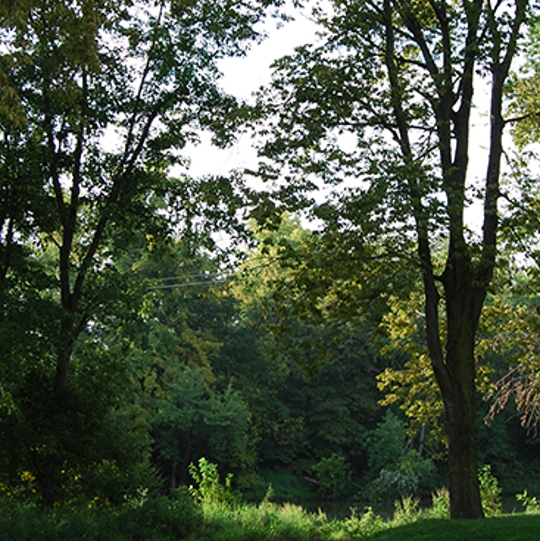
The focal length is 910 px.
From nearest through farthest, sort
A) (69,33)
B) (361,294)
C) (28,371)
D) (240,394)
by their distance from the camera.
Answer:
1. (69,33)
2. (361,294)
3. (28,371)
4. (240,394)

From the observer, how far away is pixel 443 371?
724 inches

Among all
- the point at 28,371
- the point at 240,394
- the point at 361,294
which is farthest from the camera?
the point at 240,394

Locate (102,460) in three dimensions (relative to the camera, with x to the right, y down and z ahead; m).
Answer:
(-4.11, 4.67, 21.91)

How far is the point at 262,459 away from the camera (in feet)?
195

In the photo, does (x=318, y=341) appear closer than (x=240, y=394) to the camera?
Yes

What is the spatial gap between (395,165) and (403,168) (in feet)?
1.35

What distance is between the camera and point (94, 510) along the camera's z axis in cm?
2065

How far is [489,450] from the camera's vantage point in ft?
213

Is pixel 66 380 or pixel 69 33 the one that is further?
pixel 66 380

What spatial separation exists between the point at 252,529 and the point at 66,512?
537 cm

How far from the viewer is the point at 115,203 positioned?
22051 mm

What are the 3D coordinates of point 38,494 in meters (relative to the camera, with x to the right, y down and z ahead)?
(-5.47, 5.30, 21.08)

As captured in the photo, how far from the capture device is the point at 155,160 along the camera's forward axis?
73.5ft

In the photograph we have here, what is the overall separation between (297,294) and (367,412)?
45.2m

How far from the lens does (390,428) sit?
2319 inches

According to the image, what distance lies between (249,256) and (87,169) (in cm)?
445

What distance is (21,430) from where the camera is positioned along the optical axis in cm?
2039

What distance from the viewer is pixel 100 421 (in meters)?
22.1

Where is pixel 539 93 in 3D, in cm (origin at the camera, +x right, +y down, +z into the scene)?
(578, -378, 1980)

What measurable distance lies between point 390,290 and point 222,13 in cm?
769

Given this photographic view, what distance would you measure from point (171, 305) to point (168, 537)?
27139 millimetres
